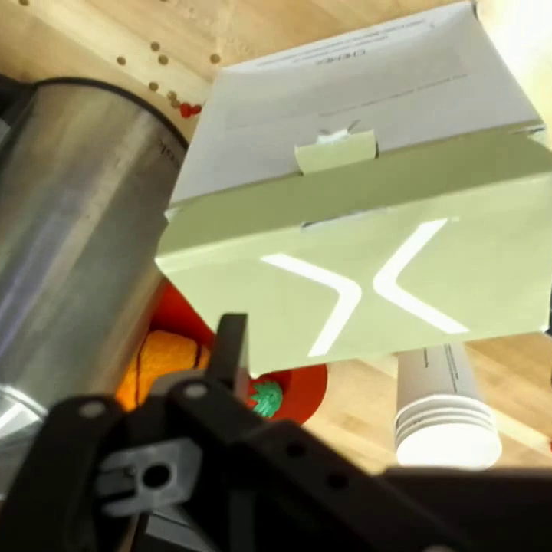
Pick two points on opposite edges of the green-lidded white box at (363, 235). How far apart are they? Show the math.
Physical size ~ 18.7 cm
Edge pixels: (333, 38), (381, 352)
Apparent size = sqrt((381 - 333)**2 + (352 - 38)**2) = 318 px
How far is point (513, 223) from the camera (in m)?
0.224
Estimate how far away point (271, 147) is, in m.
0.263
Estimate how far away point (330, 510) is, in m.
0.078
